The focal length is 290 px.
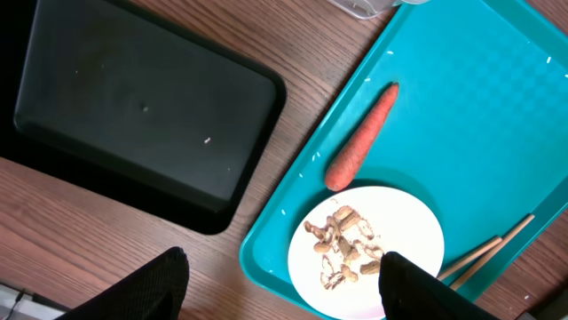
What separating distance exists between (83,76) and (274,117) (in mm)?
203

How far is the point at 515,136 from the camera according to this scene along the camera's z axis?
326 millimetres

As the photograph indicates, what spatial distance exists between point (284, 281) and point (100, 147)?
0.894 feet

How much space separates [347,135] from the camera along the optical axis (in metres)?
0.321

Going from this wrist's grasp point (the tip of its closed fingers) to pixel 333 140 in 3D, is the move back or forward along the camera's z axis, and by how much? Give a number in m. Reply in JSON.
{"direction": "forward", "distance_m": 0.227}

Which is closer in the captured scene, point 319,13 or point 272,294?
point 319,13

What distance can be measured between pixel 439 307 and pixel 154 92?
1.030 feet

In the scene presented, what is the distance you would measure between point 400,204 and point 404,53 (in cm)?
16.6

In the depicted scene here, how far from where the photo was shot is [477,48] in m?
0.299

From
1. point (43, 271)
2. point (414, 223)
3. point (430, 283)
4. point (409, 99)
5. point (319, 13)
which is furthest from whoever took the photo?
point (43, 271)

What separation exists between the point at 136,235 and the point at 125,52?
0.693 ft

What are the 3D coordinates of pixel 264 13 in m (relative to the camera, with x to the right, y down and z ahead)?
(-0.020, -0.147, 0.287)

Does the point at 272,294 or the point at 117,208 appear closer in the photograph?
the point at 117,208

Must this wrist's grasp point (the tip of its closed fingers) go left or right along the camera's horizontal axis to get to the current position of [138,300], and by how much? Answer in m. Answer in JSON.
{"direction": "left", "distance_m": 0.032}

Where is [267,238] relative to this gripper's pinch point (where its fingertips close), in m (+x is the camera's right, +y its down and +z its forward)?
(-0.020, 0.062, 0.261)

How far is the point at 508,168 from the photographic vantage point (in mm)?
337

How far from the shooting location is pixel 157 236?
1.160ft

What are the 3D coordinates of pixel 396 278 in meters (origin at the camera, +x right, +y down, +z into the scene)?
(0.032, 0.034, 0.083)

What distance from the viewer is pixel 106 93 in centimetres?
30.3

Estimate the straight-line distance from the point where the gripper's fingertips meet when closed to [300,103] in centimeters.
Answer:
23.9

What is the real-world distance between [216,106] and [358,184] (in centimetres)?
18.3

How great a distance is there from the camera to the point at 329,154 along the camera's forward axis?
0.327 meters

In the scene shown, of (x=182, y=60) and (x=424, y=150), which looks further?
(x=424, y=150)

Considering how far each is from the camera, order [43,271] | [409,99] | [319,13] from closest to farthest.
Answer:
[319,13] < [409,99] < [43,271]

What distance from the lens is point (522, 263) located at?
37.9cm

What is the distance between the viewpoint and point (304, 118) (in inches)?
12.53

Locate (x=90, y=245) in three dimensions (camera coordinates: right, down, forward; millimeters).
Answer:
(-241, 105, 355)
